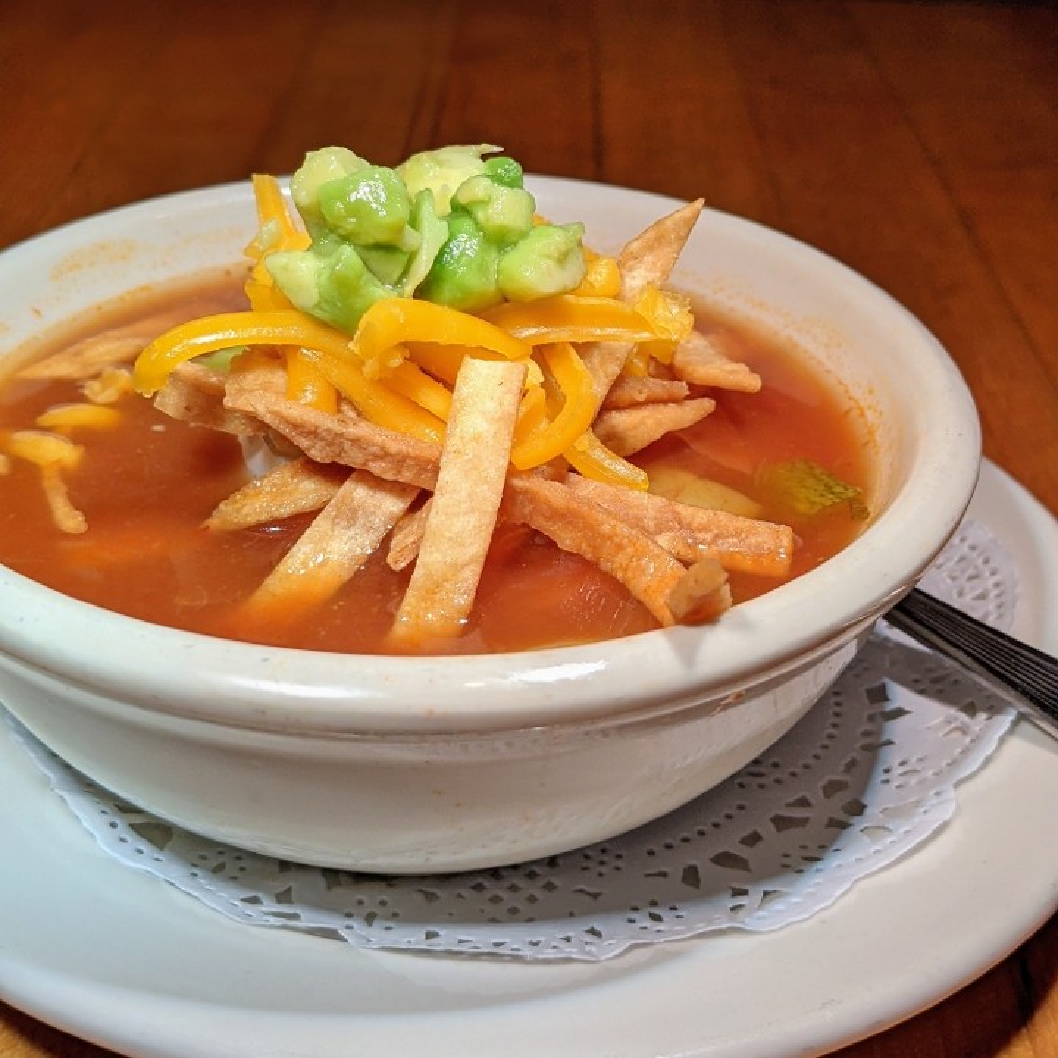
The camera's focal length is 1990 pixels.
From where the picture was taken, the white paper doily is about 309 mm away.
The true width of the crispy tortilla garnish near (463, 501) is 9 mm.
The diced avocado near (328, 284) sits 305 mm from the camera.
The estimated length of the white paper doily is 140 mm.
